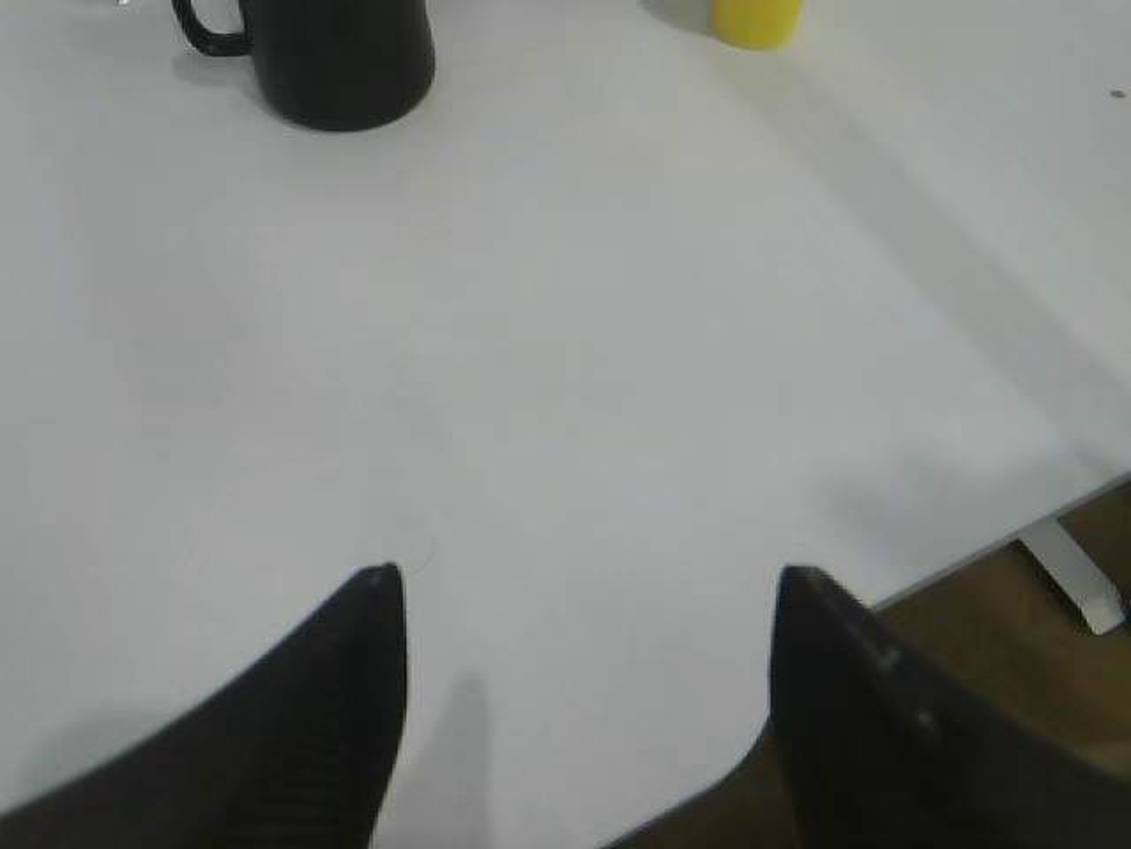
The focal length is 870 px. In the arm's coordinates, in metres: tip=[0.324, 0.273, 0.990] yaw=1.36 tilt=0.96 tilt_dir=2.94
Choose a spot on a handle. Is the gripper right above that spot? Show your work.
Handle: pixel (209, 43)
Going straight down, the gripper lands at: (586, 828)
Offset right in the image ≈ -0.181 m
Offset up in the image ≈ 0.341 m
Image right, in the arm's axes = (cos(yaw), sin(yaw)) = (cos(1.36), sin(1.36)) = (0.209, 0.978)
Image up, in the arm's axes = (-sin(yaw), cos(yaw)) = (-0.978, 0.209)
Move = offset right × image right + offset up × image up = -0.181 × (0.209, 0.978) + 0.341 × (-0.978, 0.209) = (-0.371, -0.106) m
Goal = tip + move = (0.324, 0.273) + (-0.371, -0.106) = (-0.047, 0.167) m
Distance to move = √((-0.371)² + (-0.106)²) = 0.386 m
Lined up (within 0.02 m)? 0.386 ≥ 0.02, so no
